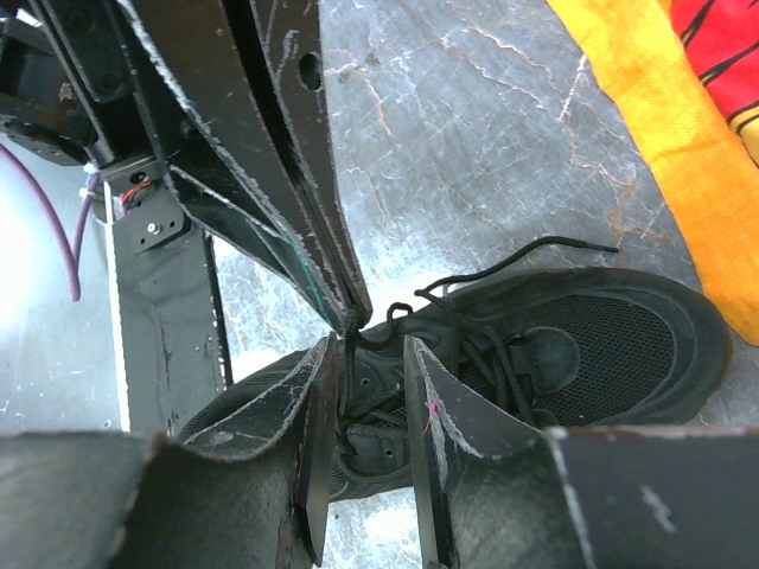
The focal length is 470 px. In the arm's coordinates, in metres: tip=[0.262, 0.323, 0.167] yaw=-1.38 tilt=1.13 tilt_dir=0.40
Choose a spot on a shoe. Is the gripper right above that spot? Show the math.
Shoe: at (575, 346)
Spot straight below the gripper: (478, 367)
Error right in the picture ≈ 0.059 m
Error up in the picture ≈ 0.004 m
Picture right, in the arm's axes = (cos(yaw), sin(yaw)) = (cos(-1.38), sin(-1.38)) = (0.190, -0.982)
Picture up, in the arm's axes = (-sin(yaw), cos(yaw)) = (0.982, 0.190)
Move = error right · picture right + error up · picture up = 0.059 · (0.190, -0.982) + 0.004 · (0.982, 0.190) = (0.015, -0.057) m
New position = tip + move = (0.262, 0.323) + (0.015, -0.057) = (0.277, 0.266) m
Distance to move = √(0.015² + (-0.057)²) = 0.059 m
Lined up (within 0.02 m)? 0.059 ≥ 0.02, so no
